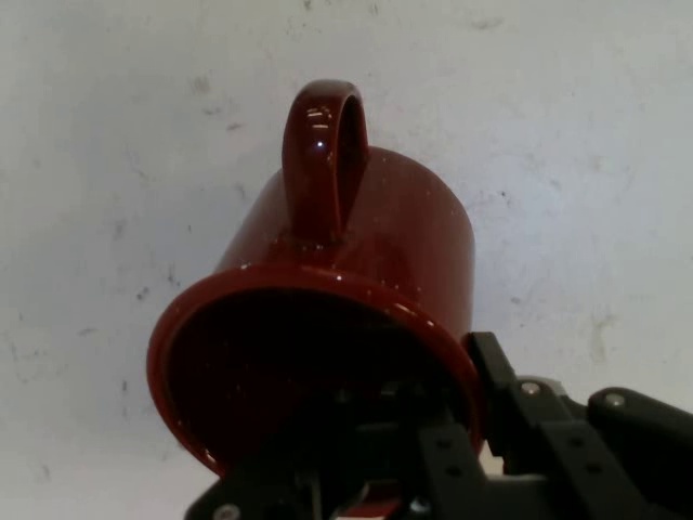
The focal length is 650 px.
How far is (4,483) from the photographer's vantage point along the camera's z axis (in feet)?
0.936

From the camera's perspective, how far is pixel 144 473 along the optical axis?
27.6 centimetres

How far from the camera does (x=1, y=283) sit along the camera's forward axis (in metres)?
0.283
